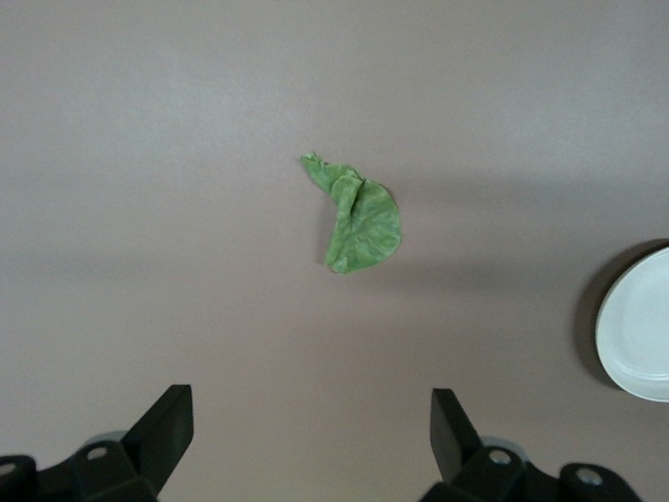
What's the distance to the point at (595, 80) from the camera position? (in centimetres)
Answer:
42.0 cm
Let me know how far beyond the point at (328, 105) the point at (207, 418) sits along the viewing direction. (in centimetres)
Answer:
9.8 cm
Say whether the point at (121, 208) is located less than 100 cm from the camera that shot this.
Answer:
Yes
